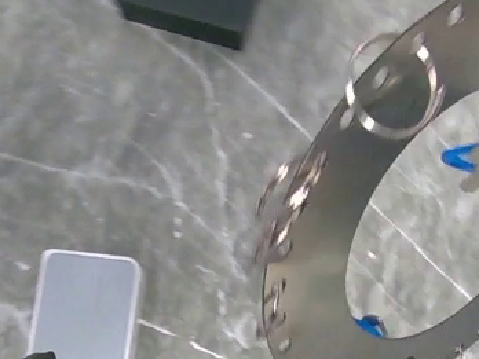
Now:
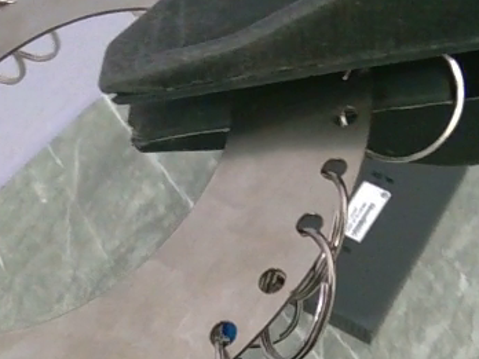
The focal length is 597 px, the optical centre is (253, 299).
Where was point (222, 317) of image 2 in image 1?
moved
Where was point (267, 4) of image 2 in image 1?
moved
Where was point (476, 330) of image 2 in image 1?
[327, 20]
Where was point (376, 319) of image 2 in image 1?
[243, 22]
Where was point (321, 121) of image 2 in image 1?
moved
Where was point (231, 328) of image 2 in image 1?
moved
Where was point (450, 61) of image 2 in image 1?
out of view
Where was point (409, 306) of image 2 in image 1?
[269, 11]
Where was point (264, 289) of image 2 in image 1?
moved
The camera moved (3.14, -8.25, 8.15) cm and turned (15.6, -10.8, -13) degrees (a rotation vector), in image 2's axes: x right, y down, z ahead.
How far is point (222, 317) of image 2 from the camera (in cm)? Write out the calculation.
Same point in image 1: it moved, so can't triangulate
Depth ≈ 10.4 cm
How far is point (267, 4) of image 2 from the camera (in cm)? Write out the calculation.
Same point in image 1: it moved, so can't triangulate
Depth ≈ 10.5 cm
